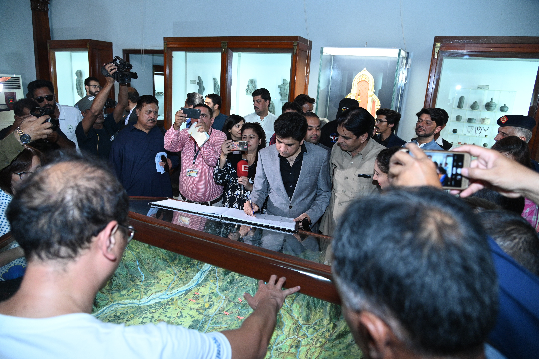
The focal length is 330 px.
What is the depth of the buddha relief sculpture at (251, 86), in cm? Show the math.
Endpoints: (253, 78), (248, 95)
Real size ≈ 32.4 cm
Size in the image = √((253 - 248)² + (95 - 78)²) = 18 px
Depth = focal length · real size / size in the image = 330 · 32.4 / 18 = 594.0 cm
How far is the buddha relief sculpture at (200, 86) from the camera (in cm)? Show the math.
Endpoints: (199, 75), (201, 94)
Real size ≈ 37.2 cm
Size in the image = √((201 - 199)² + (94 - 75)²) = 19 px
Depth = focal length · real size / size in the image = 330 · 37.2 / 19 = 646.1 cm
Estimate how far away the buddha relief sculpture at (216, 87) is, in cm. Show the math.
Endpoints: (216, 77), (217, 94)
Real size ≈ 32.3 cm
Size in the image = √((217 - 216)² + (94 - 77)²) = 17 px
Depth = focal length · real size / size in the image = 330 · 32.3 / 17 = 627.0 cm
